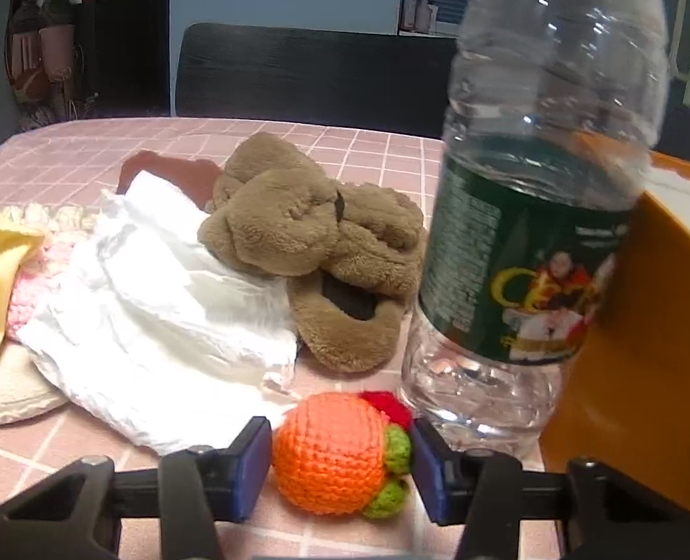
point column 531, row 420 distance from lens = 15.8 centimetres
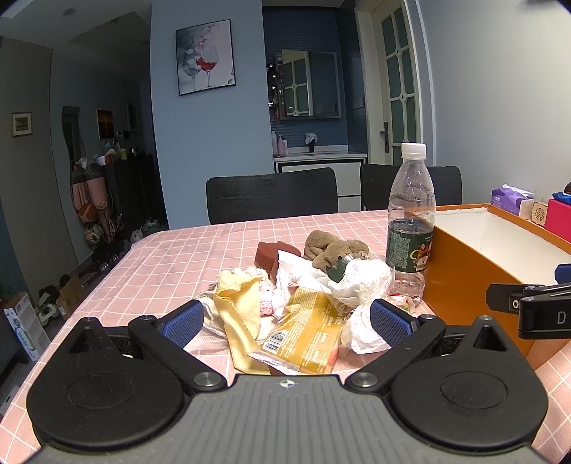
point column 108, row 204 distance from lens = 236.7 centimetres
